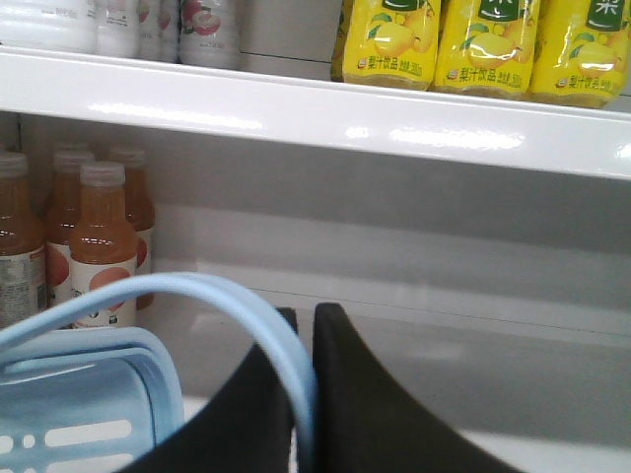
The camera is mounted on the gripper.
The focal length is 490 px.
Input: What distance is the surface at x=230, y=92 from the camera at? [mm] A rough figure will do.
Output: 246 mm
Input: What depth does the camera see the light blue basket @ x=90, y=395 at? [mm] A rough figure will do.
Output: 218 mm
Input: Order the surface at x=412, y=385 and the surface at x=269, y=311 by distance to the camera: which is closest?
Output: The surface at x=269, y=311
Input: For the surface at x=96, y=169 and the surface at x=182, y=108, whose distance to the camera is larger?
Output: The surface at x=96, y=169
